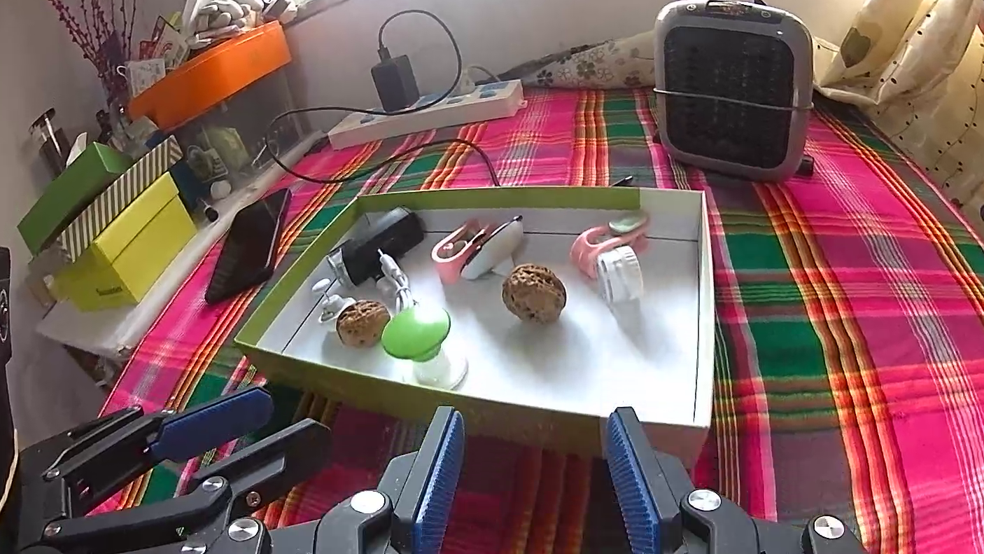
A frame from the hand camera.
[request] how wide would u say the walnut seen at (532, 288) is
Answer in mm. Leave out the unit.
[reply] 31
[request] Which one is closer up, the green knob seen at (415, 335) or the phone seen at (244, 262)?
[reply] green knob
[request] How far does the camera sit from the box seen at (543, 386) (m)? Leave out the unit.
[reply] 0.194
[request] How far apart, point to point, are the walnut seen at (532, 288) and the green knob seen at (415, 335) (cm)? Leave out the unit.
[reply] 5.8
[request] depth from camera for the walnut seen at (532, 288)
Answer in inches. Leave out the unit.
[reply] 7.9
